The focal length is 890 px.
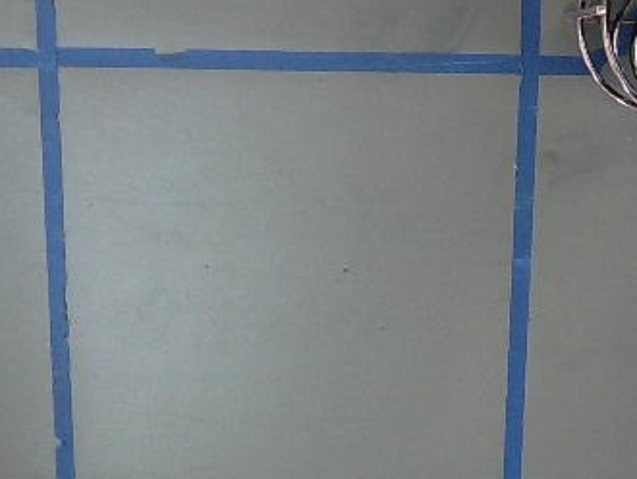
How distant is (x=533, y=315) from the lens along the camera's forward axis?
468 millimetres

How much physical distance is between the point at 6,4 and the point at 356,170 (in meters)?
0.19

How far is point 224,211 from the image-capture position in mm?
477

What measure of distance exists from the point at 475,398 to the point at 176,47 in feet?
0.80

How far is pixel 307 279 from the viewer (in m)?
0.48

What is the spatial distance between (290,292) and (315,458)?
0.312 ft

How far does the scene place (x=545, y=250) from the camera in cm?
45.9

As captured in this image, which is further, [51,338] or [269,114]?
[51,338]

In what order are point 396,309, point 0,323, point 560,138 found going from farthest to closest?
point 0,323 > point 396,309 > point 560,138

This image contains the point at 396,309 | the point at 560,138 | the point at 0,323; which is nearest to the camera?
the point at 560,138

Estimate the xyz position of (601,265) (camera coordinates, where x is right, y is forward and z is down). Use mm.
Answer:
(148, 457, 14)

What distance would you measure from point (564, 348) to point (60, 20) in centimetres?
31.0

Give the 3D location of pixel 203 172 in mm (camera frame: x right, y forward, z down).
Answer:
(-59, 473, -35)

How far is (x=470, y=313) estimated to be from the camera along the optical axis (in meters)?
0.47

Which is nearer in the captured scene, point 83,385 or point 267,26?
point 267,26

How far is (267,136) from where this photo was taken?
464 millimetres

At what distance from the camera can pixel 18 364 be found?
1.684 feet

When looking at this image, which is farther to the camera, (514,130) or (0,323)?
(0,323)

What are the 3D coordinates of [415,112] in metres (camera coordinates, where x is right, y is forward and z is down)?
(0.049, 0.451, -0.064)

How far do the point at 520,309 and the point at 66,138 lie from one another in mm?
252

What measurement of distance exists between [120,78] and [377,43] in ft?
0.43

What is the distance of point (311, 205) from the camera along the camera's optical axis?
0.47 metres

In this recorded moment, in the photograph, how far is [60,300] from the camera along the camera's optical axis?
0.50m
